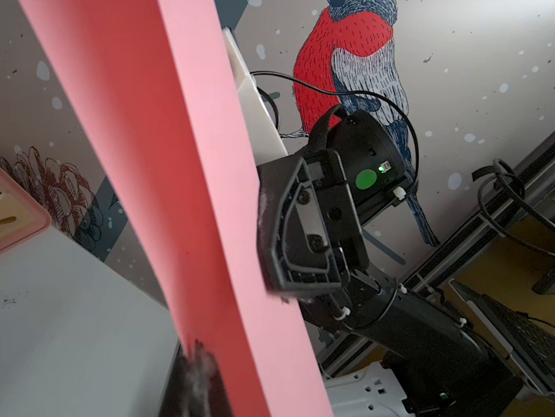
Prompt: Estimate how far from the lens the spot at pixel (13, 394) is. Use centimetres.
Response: It's roughly 39.7 centimetres from the lens.

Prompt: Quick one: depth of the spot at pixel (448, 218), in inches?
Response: Maybe 27.8 inches.

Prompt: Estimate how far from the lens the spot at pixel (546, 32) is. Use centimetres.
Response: It's 59.5 centimetres away.

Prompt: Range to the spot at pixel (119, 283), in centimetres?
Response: Roughly 65.3 centimetres from the viewpoint.

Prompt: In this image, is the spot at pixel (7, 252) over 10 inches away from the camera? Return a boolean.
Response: True

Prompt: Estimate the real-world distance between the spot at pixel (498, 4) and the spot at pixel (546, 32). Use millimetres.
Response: Around 79 millimetres.

